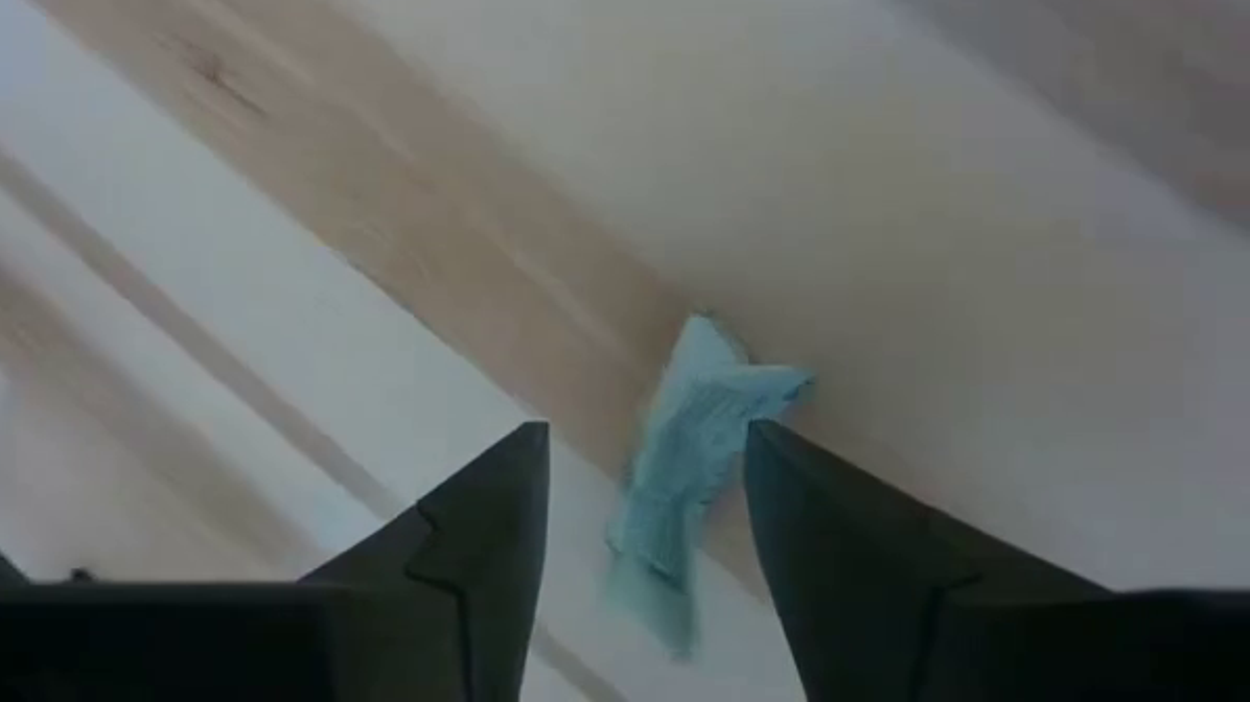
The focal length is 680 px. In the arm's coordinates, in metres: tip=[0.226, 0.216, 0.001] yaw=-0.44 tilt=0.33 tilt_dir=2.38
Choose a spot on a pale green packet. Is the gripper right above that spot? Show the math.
Pale green packet: at (690, 471)
Spot straight below the gripper: (650, 440)
Offset right in the picture ≈ 0.006 m
Offset up in the picture ≈ -0.006 m
Picture right, in the arm's axes = (cos(yaw), sin(yaw)) = (cos(-0.44), sin(-0.44)) = (0.905, -0.426)
Picture up, in the arm's axes = (-sin(yaw), cos(yaw)) = (0.426, 0.905)
Move = offset right × picture right + offset up × picture up = 0.006 × (0.905, -0.426) + (-0.006) × (0.426, 0.905) = (0.003, -0.008) m
New position = tip + move = (0.226, 0.216) + (0.003, -0.008) = (0.229, 0.208) m
Length of the move = √(0.003² + (-0.008)²) = 0.009 m
Lined up (within 0.02 m)? 0.009 < 0.02, so yes
